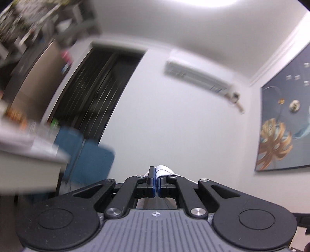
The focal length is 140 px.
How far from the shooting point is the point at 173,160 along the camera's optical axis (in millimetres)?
1426

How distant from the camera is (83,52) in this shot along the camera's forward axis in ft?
5.823

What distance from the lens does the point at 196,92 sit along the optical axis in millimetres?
1644

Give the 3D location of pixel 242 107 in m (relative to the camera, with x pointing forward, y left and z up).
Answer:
(1.620, -1.125, 0.367)

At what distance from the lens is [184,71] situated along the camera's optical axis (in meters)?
1.577

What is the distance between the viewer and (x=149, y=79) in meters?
1.659

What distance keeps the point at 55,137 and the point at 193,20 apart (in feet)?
6.734

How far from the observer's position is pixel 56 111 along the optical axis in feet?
5.320

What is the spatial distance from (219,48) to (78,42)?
2.269 m

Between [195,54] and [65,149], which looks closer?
[65,149]

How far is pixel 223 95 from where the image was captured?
1.655 m

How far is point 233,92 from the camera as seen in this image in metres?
1.670

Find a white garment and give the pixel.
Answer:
(164, 173)

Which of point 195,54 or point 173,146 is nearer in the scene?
point 173,146

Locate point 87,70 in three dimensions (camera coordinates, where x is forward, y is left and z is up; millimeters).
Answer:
(1806, 1013, 960)

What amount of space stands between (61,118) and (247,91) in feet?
8.379

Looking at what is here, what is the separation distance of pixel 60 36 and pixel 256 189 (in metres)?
3.197

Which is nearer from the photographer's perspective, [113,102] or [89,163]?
[89,163]
